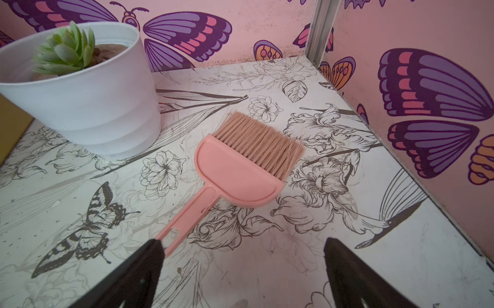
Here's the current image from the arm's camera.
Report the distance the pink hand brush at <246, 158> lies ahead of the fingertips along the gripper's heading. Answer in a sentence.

In the pointing direction, the distance still to close between the jaws and the pink hand brush at <246, 158> is 5.1 inches.

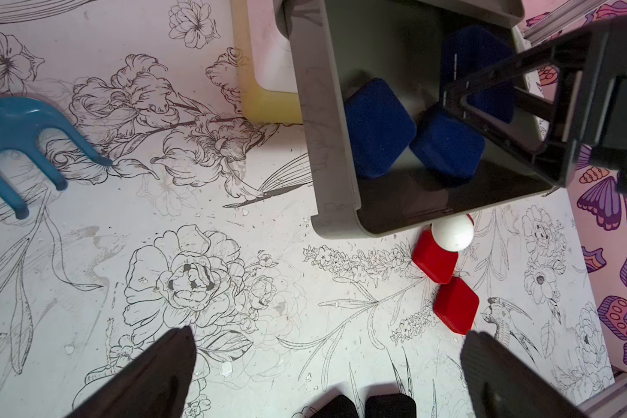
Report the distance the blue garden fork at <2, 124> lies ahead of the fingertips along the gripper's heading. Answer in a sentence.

In the pointing direction, the distance still to close between the jaws and the blue garden fork at <2, 124> is 6.9 inches.

